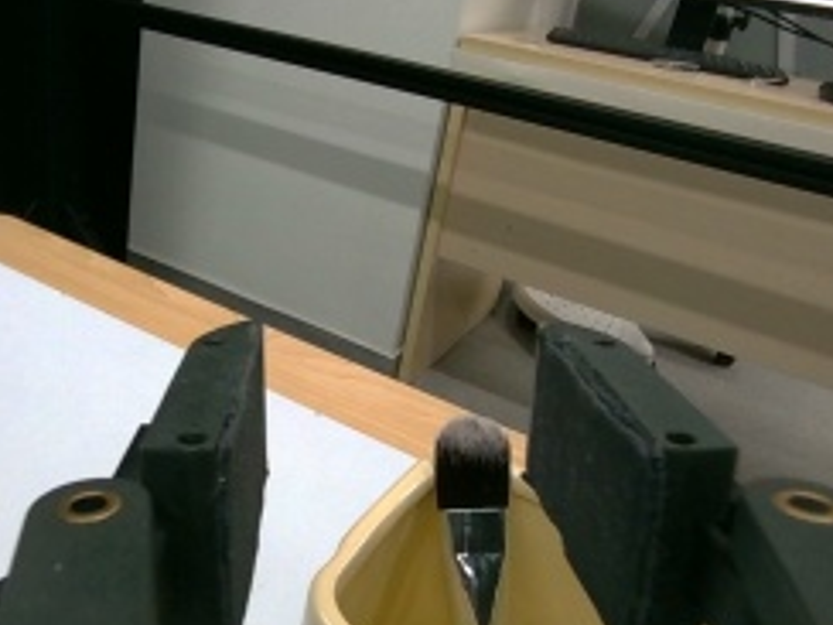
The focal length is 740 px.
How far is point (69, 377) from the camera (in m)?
0.40
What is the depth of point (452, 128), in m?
1.39
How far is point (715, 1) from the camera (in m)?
1.46
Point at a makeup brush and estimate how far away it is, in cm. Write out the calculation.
Location: (472, 449)
Edges: (445, 570), (503, 570)
Size in pixels = 503 - 445 = 58 px
Actual size: about 1.5 cm
Depth = focal length * actual size / size in pixels = 740 * 1.5 / 58 = 19.1 cm
